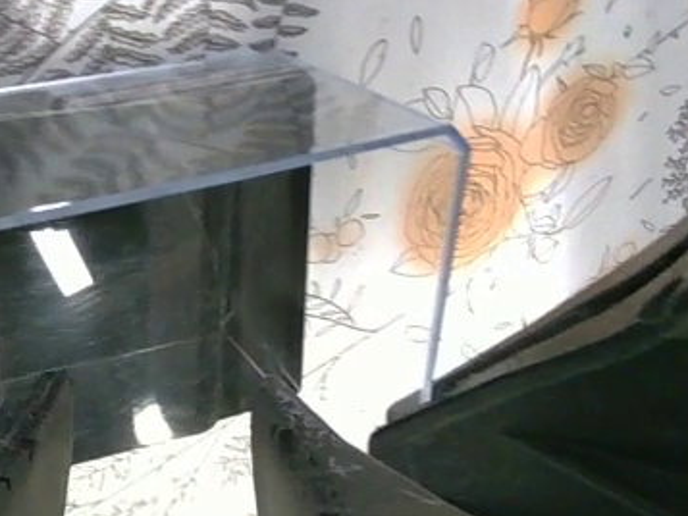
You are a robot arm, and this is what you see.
Could you estimate how far the surface at (x=220, y=341) is from the camera? Answer: 0.22 m.
Which would the camera see as farther away: the surface at (x=496, y=83) or the surface at (x=648, y=101)? Answer: The surface at (x=648, y=101).
Give the depth of the surface at (x=218, y=160) relative to the camera. Answer: 0.13 m.
Let me know the depth of the surface at (x=503, y=191). Answer: 0.26 m.
Please report the distance between the lens and the surface at (x=407, y=355). Answer: 0.27 m.
Could you work out the distance between the surface at (x=218, y=160) and the surface at (x=475, y=176)? Answer: 0.13 m.
Estimate depth: the surface at (x=475, y=176). Answer: 0.25 m.
